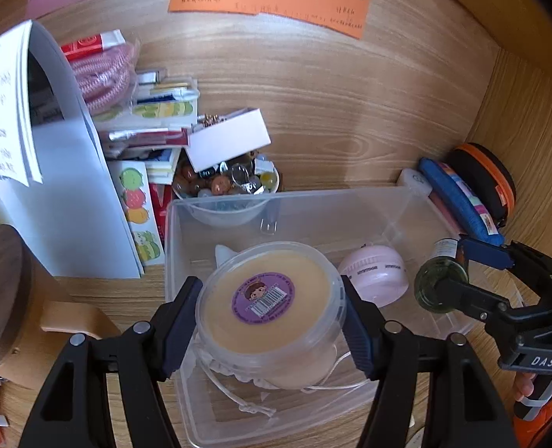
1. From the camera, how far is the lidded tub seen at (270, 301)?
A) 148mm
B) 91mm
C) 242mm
B
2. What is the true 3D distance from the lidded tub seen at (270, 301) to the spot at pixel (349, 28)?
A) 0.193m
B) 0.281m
B
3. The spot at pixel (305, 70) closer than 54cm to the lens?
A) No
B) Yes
B
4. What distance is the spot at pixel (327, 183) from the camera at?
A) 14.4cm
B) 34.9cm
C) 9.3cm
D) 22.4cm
B
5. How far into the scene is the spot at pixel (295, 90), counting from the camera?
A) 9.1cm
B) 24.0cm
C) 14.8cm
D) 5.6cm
B
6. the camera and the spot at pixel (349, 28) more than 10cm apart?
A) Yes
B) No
A
